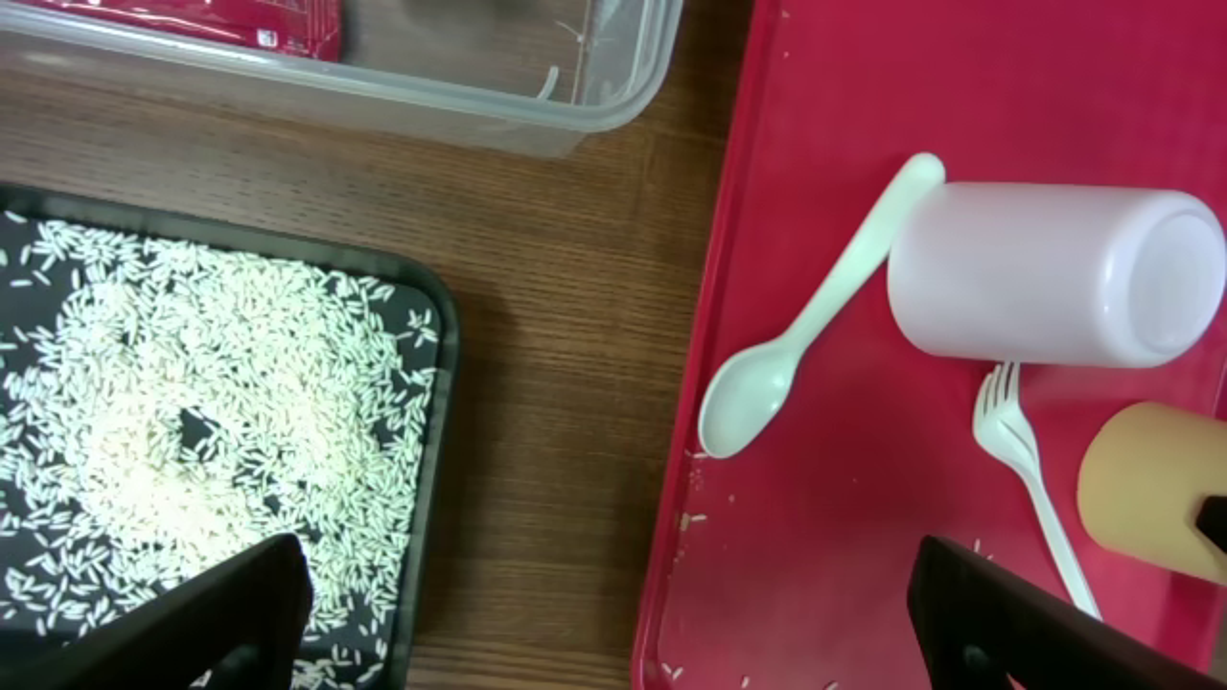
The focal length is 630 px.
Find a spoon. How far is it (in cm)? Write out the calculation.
Pixel: (806, 326)
Edge pixels: (702, 451), (925, 154)
Apparent size = sqrt((925 - 702)^2 + (451 - 154)^2) = 371 px
Physical size: about 15.9 cm
Distance from the camera = focal length * physical size / apparent size = 630 * 15.9 / 371 = 27.0 cm
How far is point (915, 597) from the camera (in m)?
0.095
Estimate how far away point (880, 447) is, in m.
0.282
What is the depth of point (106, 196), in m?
0.218
